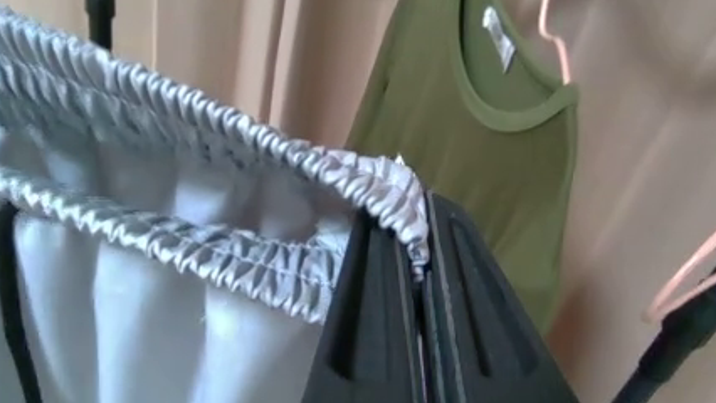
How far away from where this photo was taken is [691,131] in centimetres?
52.3

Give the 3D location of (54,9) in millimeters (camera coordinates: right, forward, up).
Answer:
(-475, 886, 301)

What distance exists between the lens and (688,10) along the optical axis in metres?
0.48

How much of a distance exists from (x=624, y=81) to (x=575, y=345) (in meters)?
0.34

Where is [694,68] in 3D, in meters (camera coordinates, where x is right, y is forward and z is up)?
(0.310, 0.499, 0.122)

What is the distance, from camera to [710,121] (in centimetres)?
51.0

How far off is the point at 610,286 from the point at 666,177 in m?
0.15

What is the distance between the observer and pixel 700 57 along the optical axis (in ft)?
1.62

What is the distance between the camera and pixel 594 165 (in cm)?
58.8

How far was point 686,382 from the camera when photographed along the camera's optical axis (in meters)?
0.65

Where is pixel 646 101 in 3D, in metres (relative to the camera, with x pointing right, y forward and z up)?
(0.284, 0.535, 0.098)

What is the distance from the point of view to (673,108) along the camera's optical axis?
52.4 centimetres

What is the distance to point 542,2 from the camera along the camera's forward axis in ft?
1.75

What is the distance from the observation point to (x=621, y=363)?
2.220ft
